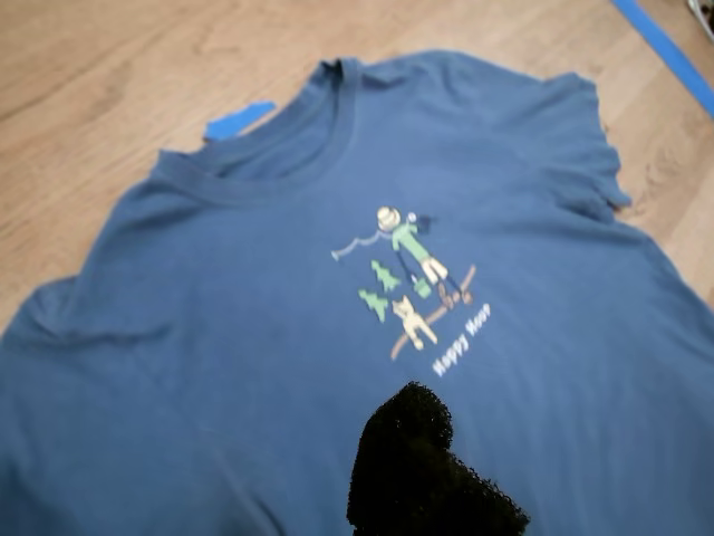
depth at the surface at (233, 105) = 33.0 centimetres
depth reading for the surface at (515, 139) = 40.1 centimetres
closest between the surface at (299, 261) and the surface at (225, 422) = The surface at (225, 422)
